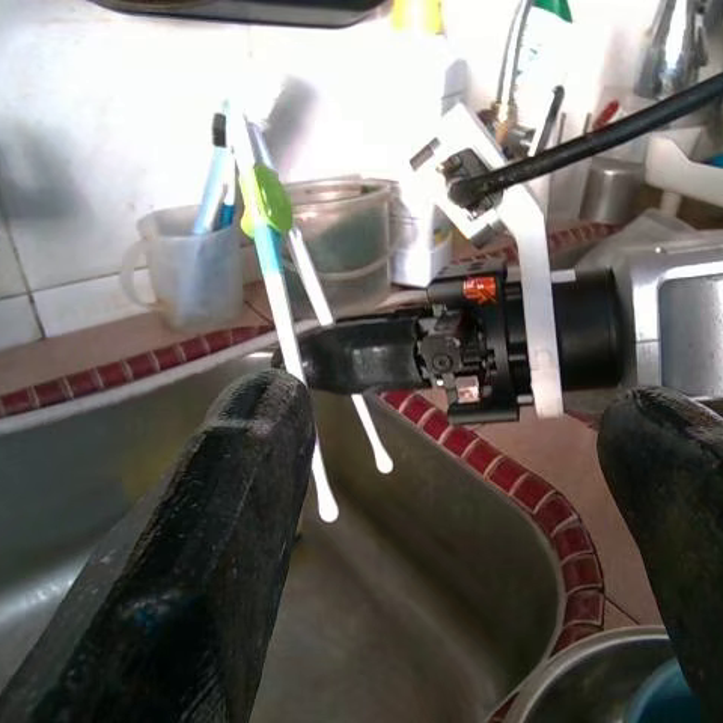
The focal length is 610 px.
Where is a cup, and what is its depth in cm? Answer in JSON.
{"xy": [195, 267], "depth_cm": 43.1}
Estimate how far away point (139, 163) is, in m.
0.437
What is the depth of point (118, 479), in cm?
42.9
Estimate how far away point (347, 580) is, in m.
0.451
